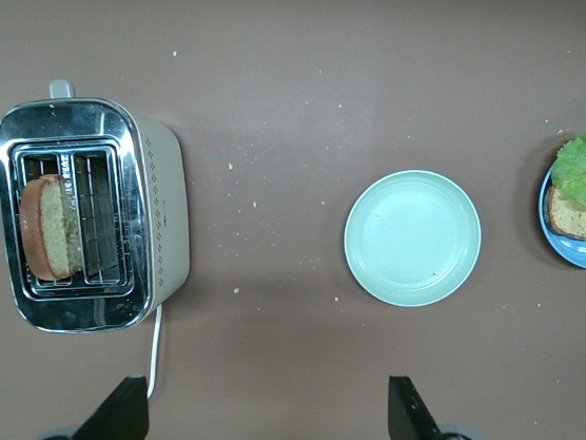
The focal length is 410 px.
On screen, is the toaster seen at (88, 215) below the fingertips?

No.

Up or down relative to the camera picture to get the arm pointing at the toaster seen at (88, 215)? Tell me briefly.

In the picture, up.

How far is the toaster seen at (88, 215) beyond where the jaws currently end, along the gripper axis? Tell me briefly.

0.285 m ahead.

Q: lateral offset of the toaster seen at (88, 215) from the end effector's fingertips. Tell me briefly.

0.217 m to the left, roughly.

